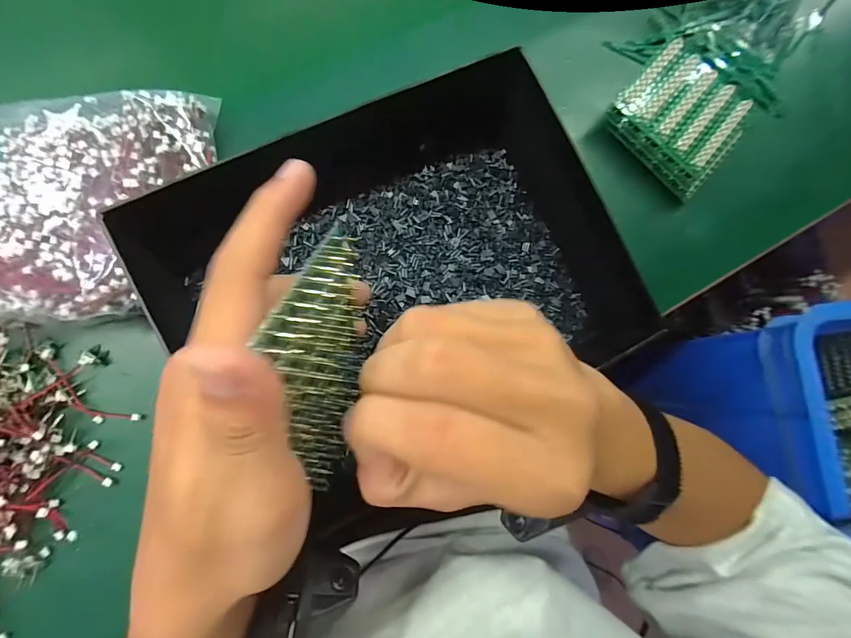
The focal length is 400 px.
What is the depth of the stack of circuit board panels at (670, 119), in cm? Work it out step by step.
Edges: (625, 87), (716, 168)
Real size ≈ 9.8 cm
Apparent size = √((716 − 625)² + (168 − 87)²) = 122 px
Distance = focal length × real size ÷ apparent size = 400 × 9.8 ÷ 122 = 32.1 cm
